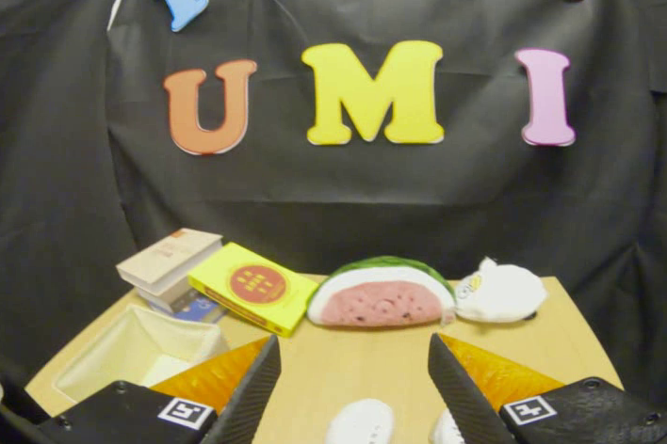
After turning the image a quarter turn clockwise, would the watermelon-slice plush at <383, 292> sit above or below the small white plush at <500, 292>? above
With the camera turned upside down around its lens axis, which side of the white canvas shoe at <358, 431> would the yellow book be on, right or left? right
Suppose the white canvas shoe gets towed away from the small white plush at <500, 292>. Which side of the white canvas shoe is at the back, right or left? right
After rotating the image 180 degrees, does the yellow book appear to the left of the watermelon-slice plush at <383, 292>? no
Suppose a person claims the white canvas shoe is closer to the lens than the watermelon-slice plush at <383, 292>. Is that person right or wrong? right
